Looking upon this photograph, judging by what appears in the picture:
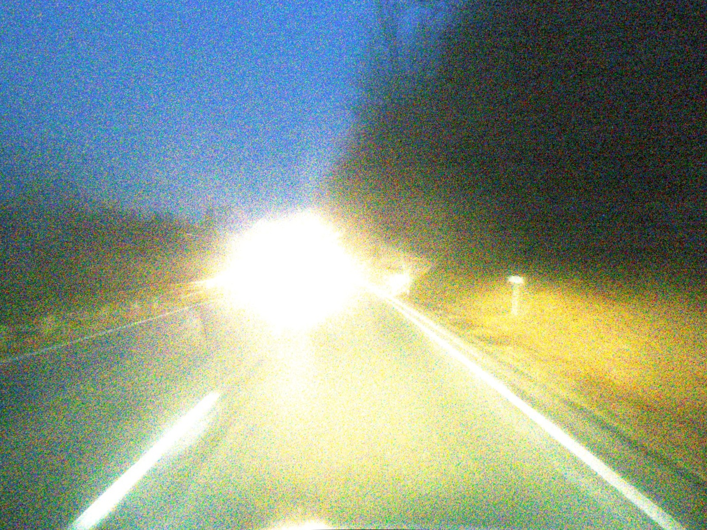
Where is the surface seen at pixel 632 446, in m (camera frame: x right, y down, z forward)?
(2.39, 1.48, 6.08)

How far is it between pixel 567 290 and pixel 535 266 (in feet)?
16.7

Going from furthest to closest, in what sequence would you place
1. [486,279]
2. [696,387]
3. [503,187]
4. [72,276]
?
[72,276]
[503,187]
[486,279]
[696,387]

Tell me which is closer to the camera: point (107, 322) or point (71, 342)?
point (71, 342)

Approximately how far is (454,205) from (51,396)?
4051 centimetres

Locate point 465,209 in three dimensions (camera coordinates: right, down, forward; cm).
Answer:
(647, -304, 4090)

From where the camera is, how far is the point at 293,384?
28.9ft

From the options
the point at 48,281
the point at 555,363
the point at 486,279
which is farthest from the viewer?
the point at 48,281

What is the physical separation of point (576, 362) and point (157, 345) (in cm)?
717

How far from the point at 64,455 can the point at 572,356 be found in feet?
24.9

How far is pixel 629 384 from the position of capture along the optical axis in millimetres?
8590

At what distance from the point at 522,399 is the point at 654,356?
83.5 inches

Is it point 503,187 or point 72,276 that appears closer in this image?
point 503,187

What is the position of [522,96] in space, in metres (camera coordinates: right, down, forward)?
(5.28, -4.98, 22.08)

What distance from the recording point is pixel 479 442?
20.3 feet

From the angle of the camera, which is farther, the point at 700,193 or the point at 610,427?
the point at 700,193

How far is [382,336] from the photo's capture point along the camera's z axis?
48.6ft

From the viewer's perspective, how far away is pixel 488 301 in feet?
65.3

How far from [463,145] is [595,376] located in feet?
89.7

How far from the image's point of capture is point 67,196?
49.2 meters

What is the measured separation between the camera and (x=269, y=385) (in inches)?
349

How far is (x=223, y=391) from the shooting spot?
814 cm

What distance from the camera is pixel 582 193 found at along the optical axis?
2393cm
